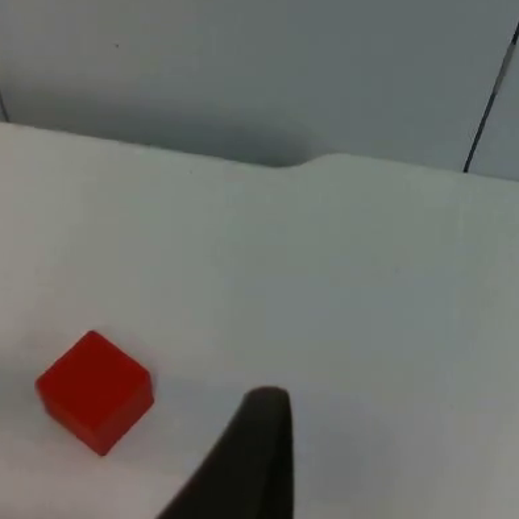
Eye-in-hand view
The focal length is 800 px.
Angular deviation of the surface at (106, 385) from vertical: 89 degrees
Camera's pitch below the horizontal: 55 degrees
